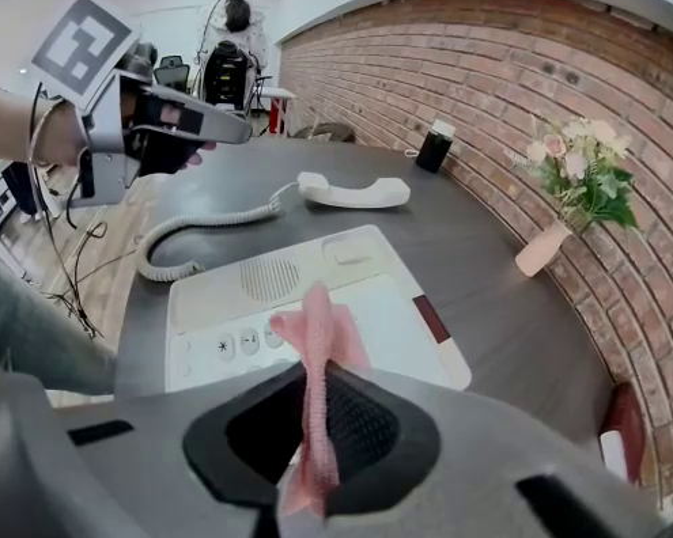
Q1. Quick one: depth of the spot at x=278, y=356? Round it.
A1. 13 centimeters

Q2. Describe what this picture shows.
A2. A gripper holds a pink cloth over a white corded telephone on a dark table, with the handset off to the side, a vase of flowers by a brick wall, and another gripper device on a person's hand at the left.

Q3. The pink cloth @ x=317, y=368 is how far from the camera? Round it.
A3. 10 centimeters

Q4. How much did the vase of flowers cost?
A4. The photo doesn't show what the vase of flowers cost, so I can't tell.

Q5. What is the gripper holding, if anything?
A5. A pink cloth.

